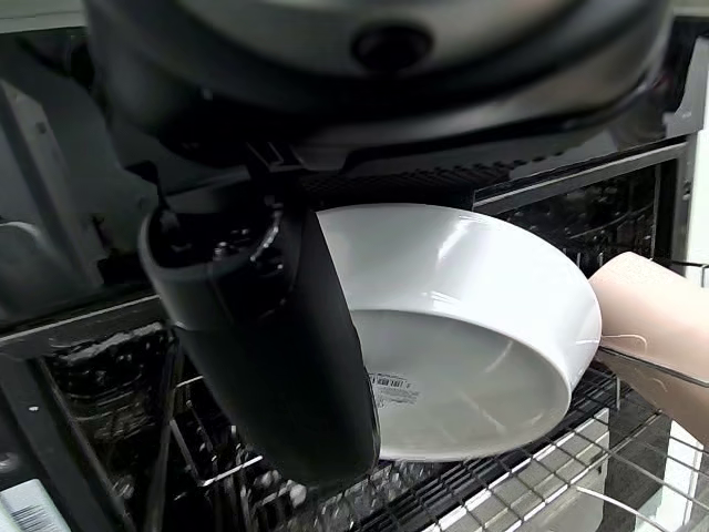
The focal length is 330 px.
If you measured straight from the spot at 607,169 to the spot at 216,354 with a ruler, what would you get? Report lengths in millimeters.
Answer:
355 mm
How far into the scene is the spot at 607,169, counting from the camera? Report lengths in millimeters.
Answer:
292 mm
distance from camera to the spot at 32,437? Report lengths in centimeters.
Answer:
14.8 cm
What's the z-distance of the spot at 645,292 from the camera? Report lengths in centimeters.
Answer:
20.5 cm
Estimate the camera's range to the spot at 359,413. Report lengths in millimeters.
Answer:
77 mm
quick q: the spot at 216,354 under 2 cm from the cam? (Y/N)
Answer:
N
